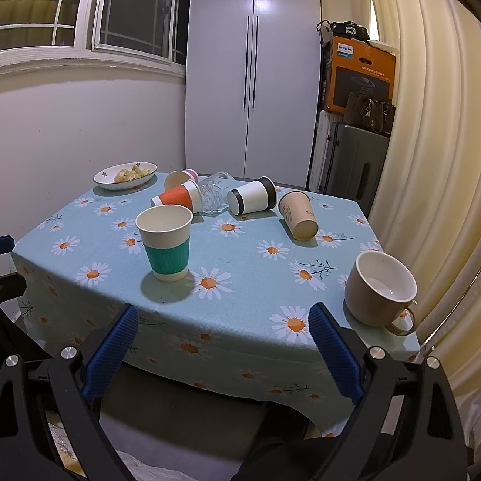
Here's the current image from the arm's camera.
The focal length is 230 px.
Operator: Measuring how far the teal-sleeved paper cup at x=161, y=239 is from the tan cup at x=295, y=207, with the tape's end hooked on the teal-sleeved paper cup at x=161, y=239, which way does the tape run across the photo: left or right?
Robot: right
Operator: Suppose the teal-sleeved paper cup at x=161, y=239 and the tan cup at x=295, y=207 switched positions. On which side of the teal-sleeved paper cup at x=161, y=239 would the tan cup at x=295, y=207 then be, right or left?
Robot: left
